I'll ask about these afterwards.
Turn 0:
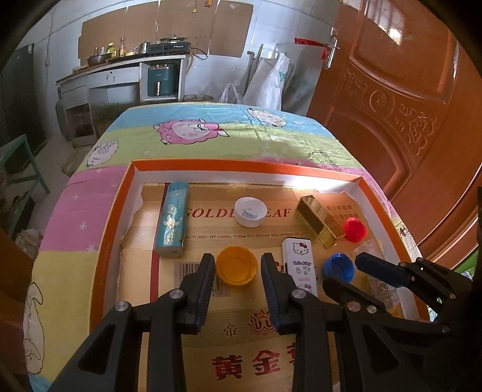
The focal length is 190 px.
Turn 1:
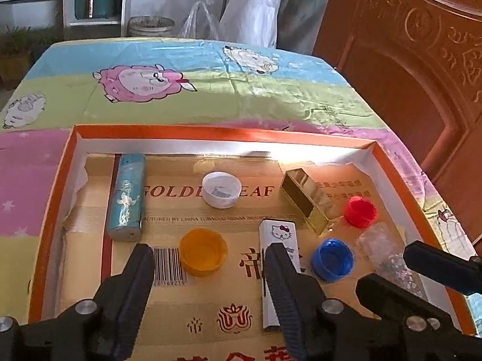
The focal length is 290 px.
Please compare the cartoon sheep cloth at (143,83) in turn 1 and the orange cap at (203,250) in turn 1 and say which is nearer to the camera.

orange cap

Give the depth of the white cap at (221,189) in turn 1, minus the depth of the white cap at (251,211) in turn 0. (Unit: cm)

5.1

